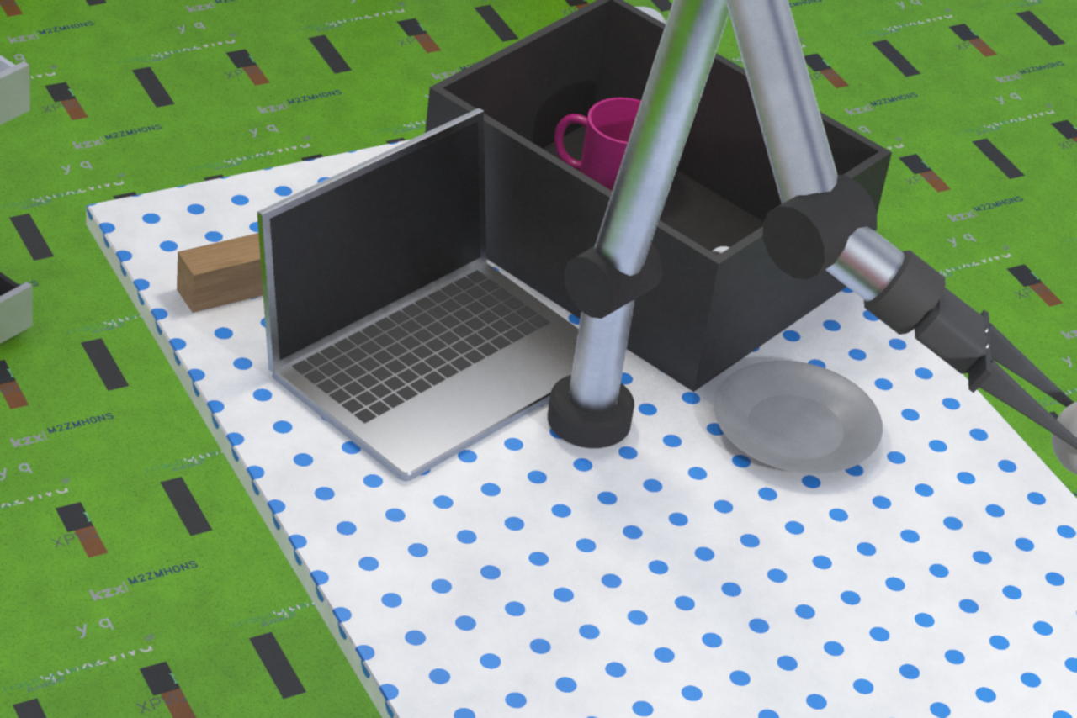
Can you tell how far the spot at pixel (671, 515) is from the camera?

It's roughly 8.6 ft from the lens.

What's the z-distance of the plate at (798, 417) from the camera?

Its depth is about 9.0 ft.

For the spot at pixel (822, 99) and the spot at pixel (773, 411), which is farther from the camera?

The more distant is the spot at pixel (822, 99).

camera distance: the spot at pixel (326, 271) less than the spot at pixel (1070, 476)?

Yep

